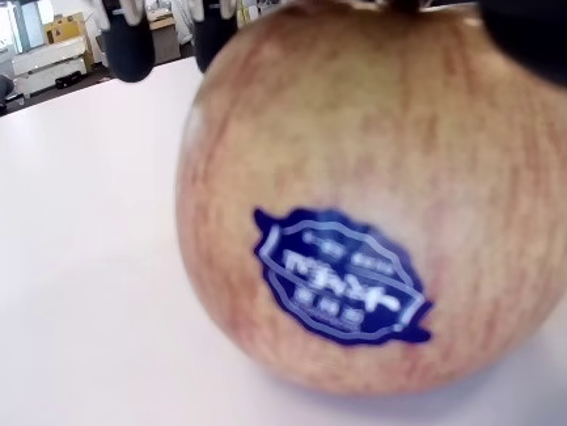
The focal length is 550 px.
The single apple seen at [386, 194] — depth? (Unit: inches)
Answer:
3.3
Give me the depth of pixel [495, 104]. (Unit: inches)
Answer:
3.3
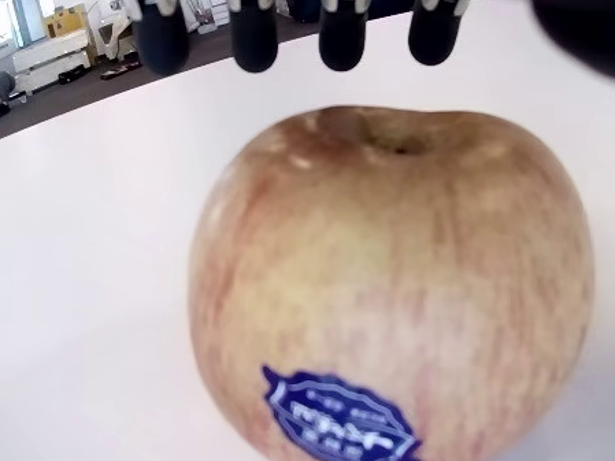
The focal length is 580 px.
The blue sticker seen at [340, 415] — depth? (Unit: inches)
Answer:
3.8
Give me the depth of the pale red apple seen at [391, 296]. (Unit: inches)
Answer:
3.7
